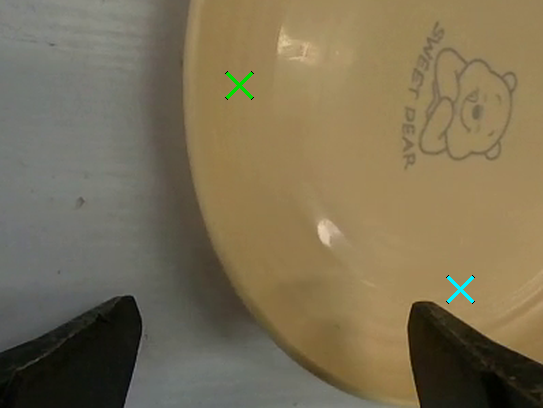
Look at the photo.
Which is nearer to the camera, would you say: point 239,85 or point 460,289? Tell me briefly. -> The nearer to the camera, of point 239,85 and point 460,289, is point 239,85.
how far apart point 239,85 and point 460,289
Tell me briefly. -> The straight-line distance between point 239,85 and point 460,289 is 0.110 m.
